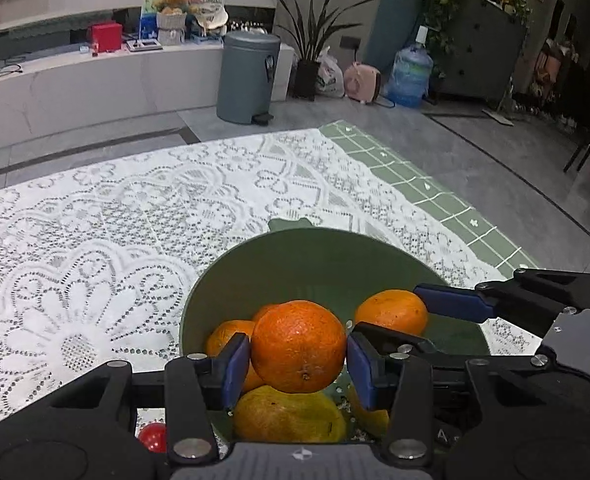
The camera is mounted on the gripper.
more remote of the bowl at x=300, y=251 and the orange at x=298, y=344 - the bowl
the orange at x=298, y=344 distance from the bowl at x=300, y=251 - 14.6cm
distance camera to the point at x=525, y=239 - 134.7cm
the point at x=353, y=276 to the point at x=547, y=82 dist - 511.5cm
estimated 3D distance, the point at x=575, y=172 to the point at x=525, y=239 - 179.1cm
the point at x=87, y=3 depth value - 121.2cm
3D distance between the point at x=516, y=410 and the point at x=452, y=236 - 42.6cm
